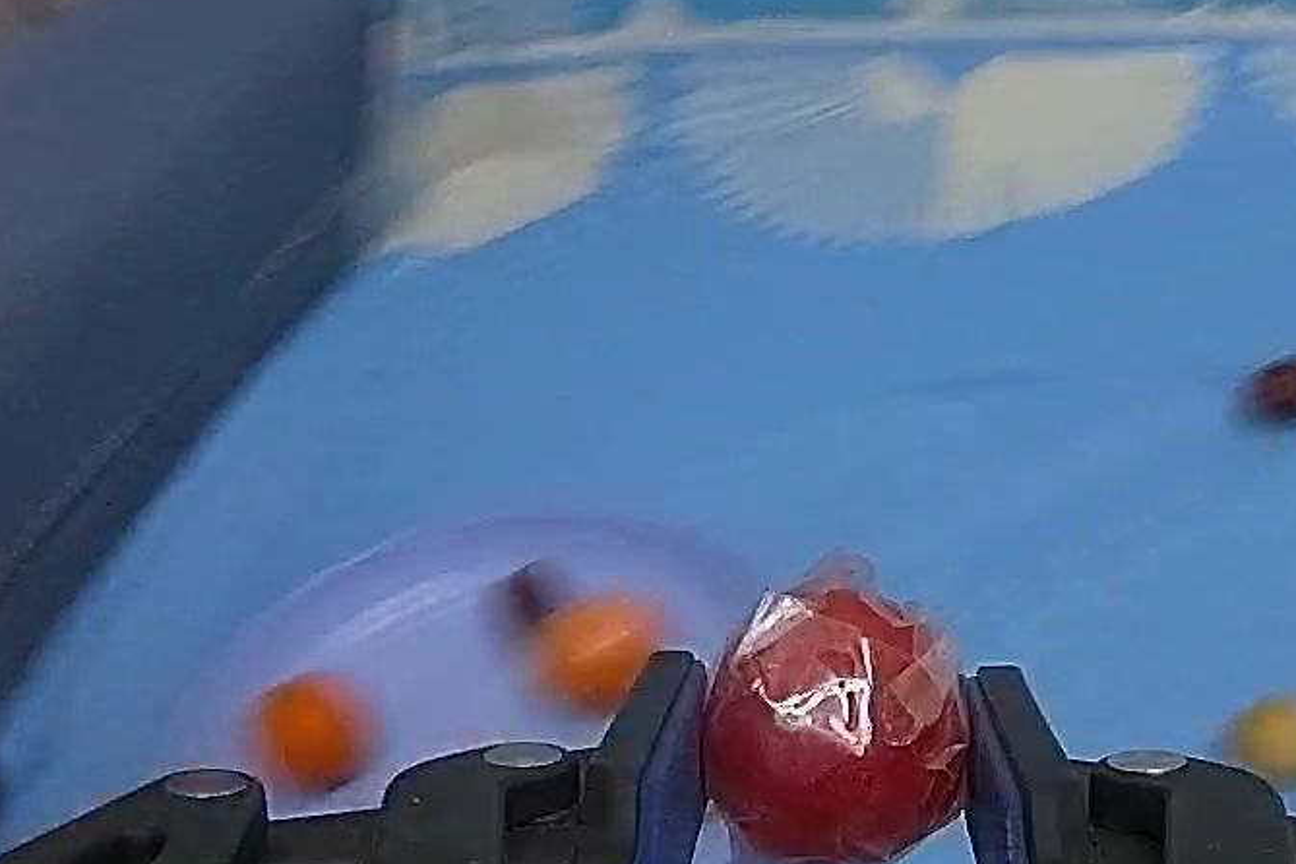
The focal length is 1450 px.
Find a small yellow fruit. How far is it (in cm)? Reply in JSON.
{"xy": [1287, 731], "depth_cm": 36.0}
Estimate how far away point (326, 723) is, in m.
0.410
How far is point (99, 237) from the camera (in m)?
0.548
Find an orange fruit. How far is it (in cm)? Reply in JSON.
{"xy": [597, 644], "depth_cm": 42.1}
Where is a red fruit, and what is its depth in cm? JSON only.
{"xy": [833, 731], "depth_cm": 12.8}
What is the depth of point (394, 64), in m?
0.768
